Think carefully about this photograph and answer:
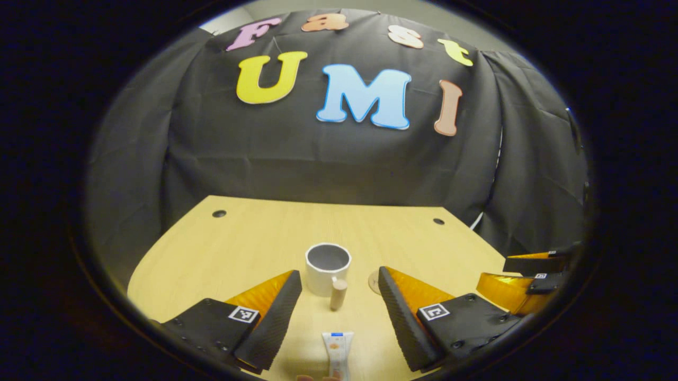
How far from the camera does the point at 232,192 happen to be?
24.50 inches

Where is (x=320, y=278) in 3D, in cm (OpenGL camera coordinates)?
(-2.9, -16.0, -25.1)

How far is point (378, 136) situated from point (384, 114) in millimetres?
96

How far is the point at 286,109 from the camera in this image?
1.656ft

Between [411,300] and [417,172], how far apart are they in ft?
2.08

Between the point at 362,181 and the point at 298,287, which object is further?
the point at 362,181

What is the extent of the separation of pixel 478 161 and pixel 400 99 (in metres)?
0.46

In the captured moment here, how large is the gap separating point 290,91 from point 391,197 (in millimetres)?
596

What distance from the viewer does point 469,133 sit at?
0.52m

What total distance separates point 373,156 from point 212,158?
0.66 m

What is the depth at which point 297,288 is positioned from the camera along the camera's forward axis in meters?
0.11

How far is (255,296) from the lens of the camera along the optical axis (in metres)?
0.08

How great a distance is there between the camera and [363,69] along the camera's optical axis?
17.34 inches

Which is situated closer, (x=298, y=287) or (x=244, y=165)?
(x=298, y=287)

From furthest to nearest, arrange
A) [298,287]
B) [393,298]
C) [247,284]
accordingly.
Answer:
1. [247,284]
2. [298,287]
3. [393,298]

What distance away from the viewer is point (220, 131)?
0.51 metres

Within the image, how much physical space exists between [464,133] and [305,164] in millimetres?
686

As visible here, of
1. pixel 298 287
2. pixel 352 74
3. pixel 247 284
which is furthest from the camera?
pixel 352 74

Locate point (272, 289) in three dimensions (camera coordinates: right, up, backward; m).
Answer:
(-0.044, -0.073, -0.090)

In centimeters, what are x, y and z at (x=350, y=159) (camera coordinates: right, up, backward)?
(4.6, 14.0, -59.6)

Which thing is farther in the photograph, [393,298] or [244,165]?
[244,165]

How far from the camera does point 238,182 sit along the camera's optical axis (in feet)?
1.99
